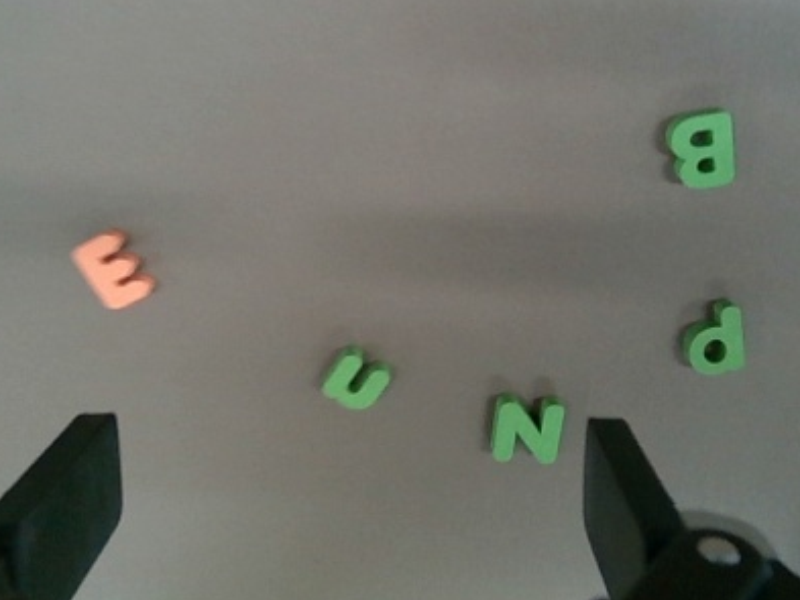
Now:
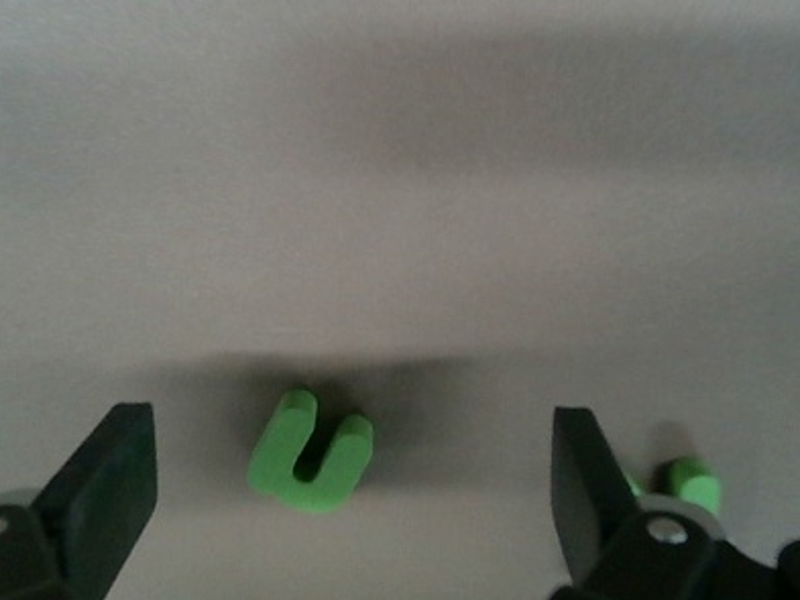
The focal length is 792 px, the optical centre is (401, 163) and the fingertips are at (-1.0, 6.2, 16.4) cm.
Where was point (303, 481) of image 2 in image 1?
[352, 392]
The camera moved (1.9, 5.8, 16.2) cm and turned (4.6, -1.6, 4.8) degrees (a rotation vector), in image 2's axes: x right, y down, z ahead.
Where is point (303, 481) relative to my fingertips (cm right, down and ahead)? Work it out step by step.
Match in image 1: (352, 392)
Lens distortion: small
With the camera's turn undone = (352, 392) rotated by (-4.6, 1.6, -4.8) degrees = (396, 465)
Parallax in x = 396 - 303 = 93 px
Pixels from centre = 396 - 401 = -5 px
Depth = (focal length × move right - pixels from centre × move ahead) / parallax = (792 × 1.9 - (-5) × 16.2) / 93 = (1504.8 - (-81)) / 93 = 1585.8 / 93 = 17.1 cm
Right of the camera = (x - centre x) × depth / focal length = (303 - 401) × 17.1 / 792 = -2.1 cm
Down from the camera = (y - centre y) × depth / focal length = (481 - 163) × 17.1 / 792 = 6.9 cm
Offset = (right, down, depth) - fingertips = (-2.1, 6.9, 17.1) - (-1.0, 6.2, 16.4) = (-1.1, 0.7, 0.7) cm
Between the fingers? maybe
